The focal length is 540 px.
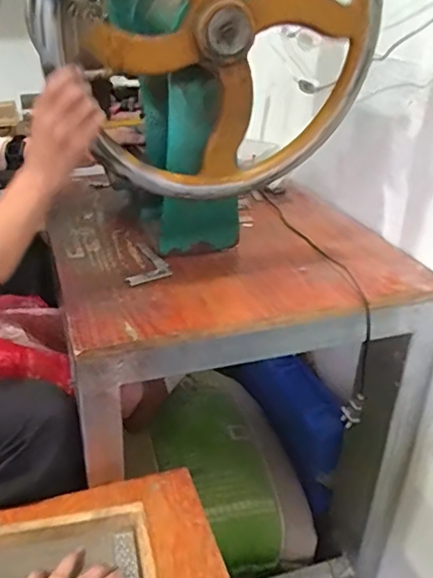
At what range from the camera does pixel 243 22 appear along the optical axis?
561 millimetres

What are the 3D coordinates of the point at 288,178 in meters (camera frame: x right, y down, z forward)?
(0.145, -0.229, 1.108)

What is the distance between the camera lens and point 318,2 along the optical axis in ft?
1.969

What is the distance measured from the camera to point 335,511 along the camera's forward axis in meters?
1.079

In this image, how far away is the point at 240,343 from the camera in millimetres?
668

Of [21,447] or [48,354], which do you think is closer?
[21,447]

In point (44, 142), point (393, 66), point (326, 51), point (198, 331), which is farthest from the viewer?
point (326, 51)

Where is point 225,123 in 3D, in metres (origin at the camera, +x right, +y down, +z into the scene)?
(0.011, -0.200, 0.634)

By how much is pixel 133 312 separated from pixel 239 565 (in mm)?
601

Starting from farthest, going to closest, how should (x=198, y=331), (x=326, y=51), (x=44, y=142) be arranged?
(x=326, y=51) > (x=198, y=331) > (x=44, y=142)

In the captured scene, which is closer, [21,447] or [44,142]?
[44,142]

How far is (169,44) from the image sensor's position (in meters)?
0.556

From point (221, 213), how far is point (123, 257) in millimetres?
158

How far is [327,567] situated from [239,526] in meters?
0.175

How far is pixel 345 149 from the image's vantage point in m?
0.929

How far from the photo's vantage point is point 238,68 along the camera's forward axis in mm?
597

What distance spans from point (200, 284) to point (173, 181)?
0.155m

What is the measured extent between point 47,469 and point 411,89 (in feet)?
2.331

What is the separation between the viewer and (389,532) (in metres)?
1.012

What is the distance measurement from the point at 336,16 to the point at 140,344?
444 millimetres

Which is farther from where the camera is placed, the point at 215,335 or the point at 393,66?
the point at 393,66

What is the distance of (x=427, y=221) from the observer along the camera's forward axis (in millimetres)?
793

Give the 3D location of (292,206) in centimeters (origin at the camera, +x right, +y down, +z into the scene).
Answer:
(13.8, -15.4, 99.8)
